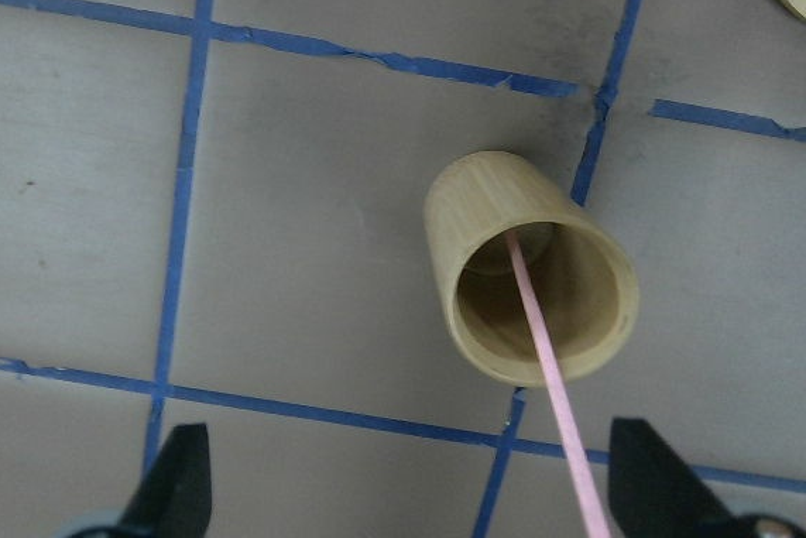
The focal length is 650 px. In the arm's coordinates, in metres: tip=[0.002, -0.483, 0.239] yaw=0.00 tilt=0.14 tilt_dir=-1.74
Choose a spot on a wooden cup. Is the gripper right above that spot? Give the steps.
Wooden cup: at (490, 192)
Going straight down, the gripper lands at: (387, 202)
Gap right in the image ≈ 0.048 m
Gap up in the image ≈ 0.025 m
Image right, in the arm's axes = (cos(yaw), sin(yaw)) = (cos(0.00), sin(0.00)) = (1.000, 0.000)
Image up, in the arm's axes = (-sin(yaw), cos(yaw)) = (0.000, 1.000)
Move = gap right * image right + gap up * image up = 0.048 * (1.000, 0.000) + 0.025 * (0.000, 1.000) = (0.048, 0.025) m
Target = tip + move = (0.002, -0.483) + (0.048, 0.025) = (0.050, -0.458) m
Distance to move = sqrt(0.048^2 + 0.025^2) = 0.054 m
Lined up (within 0.02 m)? 0.054 >= 0.02, so no
